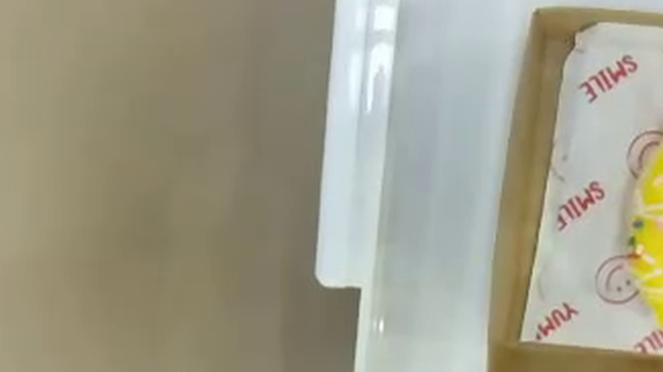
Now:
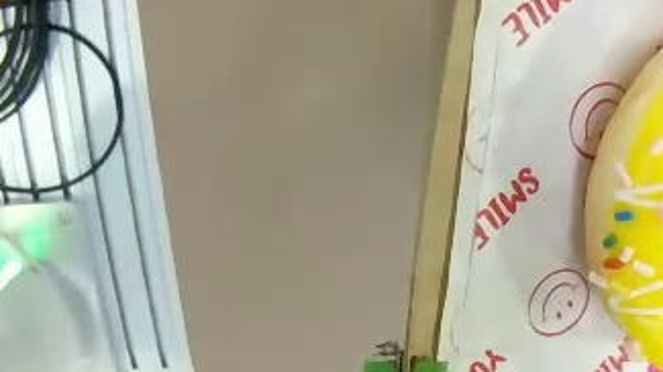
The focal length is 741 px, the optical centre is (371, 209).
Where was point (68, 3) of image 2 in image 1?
out of view
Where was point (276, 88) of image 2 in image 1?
out of view
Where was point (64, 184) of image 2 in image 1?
out of view
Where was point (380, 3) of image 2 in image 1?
[78, 88]
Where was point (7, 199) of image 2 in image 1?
out of view
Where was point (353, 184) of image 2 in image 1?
[44, 349]
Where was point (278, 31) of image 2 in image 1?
out of view
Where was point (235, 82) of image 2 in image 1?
out of view
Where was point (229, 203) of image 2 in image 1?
out of view
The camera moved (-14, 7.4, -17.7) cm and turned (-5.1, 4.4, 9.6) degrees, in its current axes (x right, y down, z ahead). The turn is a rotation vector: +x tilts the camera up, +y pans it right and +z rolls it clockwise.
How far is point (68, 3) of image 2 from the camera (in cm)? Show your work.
In image 1: out of view, so can't triangulate
Depth by eye ≈ 54.4 cm
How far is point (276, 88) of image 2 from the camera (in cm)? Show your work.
In image 1: out of view, so can't triangulate
Depth by eye ≈ 43.5 cm
